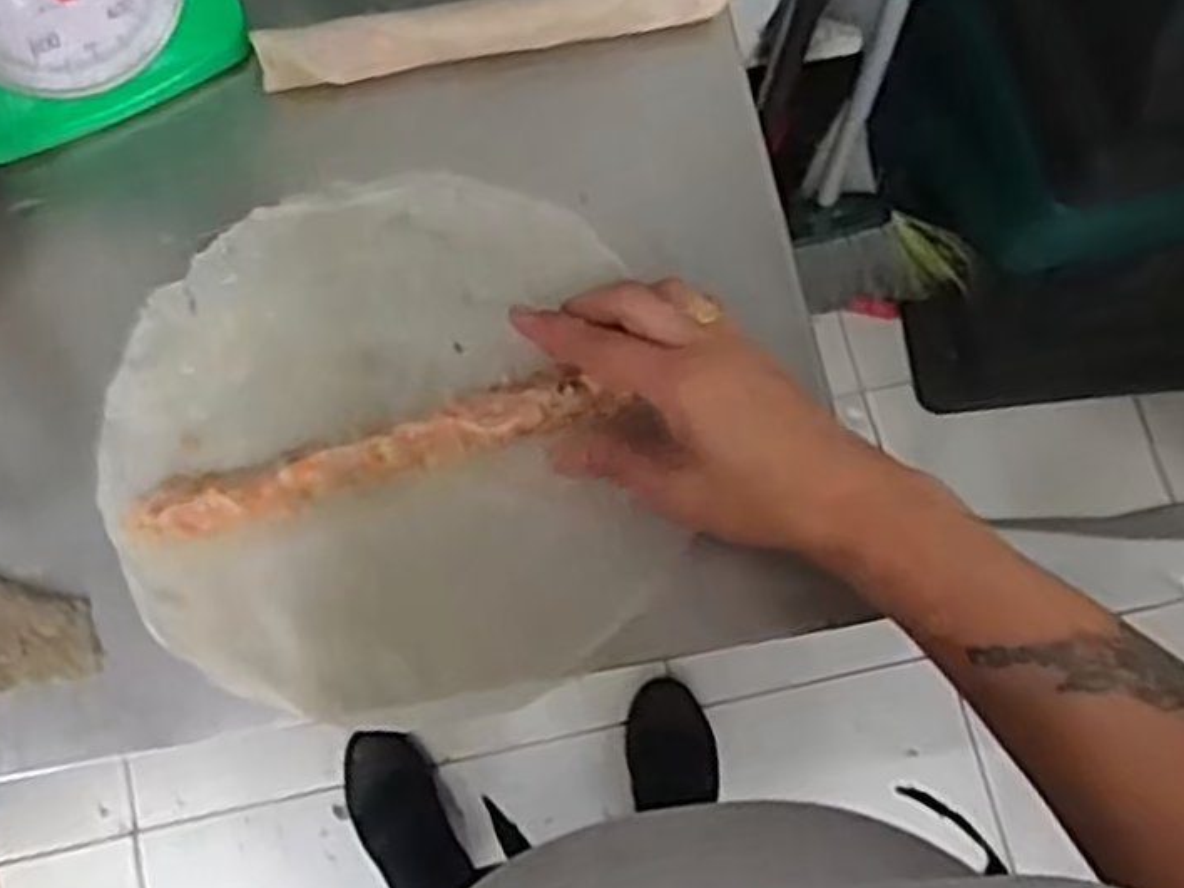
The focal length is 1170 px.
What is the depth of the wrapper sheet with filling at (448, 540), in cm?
48.5
